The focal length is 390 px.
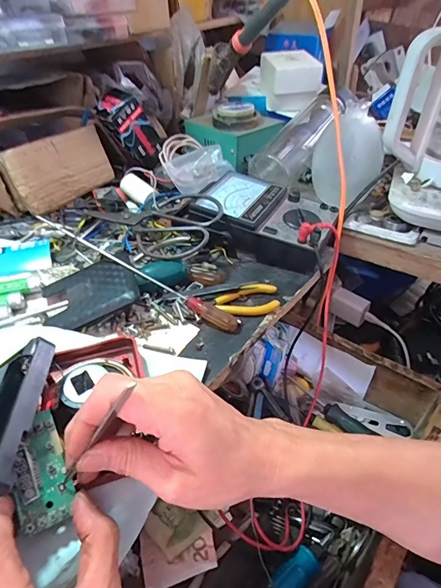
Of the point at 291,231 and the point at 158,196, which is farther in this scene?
the point at 158,196

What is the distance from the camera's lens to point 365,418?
484mm

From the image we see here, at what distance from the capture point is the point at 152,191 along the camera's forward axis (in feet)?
1.805

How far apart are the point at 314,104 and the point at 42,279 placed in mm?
480

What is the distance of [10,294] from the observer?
1.349 feet

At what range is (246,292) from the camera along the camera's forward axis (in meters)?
0.421

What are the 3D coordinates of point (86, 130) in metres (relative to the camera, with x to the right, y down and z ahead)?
(-0.186, -0.226, 0.541)

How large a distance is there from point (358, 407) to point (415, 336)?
1.136 ft

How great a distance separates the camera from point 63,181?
532 mm

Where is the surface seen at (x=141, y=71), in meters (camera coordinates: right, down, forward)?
(-0.133, -0.373, 0.654)

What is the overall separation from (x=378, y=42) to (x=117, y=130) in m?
1.284

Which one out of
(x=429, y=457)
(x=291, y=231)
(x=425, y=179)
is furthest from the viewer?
(x=425, y=179)

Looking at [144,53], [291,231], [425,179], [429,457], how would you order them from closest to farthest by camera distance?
[429,457], [291,231], [425,179], [144,53]

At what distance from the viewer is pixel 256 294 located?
1.384ft

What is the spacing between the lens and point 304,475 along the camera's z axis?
25.9 centimetres

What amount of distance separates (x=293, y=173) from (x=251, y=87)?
0.288 metres

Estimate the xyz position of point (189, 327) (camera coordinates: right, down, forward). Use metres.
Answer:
(-0.031, 0.034, 0.391)

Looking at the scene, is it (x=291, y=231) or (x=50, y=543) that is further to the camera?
(x=291, y=231)

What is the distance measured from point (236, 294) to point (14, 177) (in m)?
0.321

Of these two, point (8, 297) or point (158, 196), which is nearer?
point (8, 297)

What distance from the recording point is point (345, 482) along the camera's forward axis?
265 millimetres

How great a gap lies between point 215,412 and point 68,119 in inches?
21.48

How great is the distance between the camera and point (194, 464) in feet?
0.753
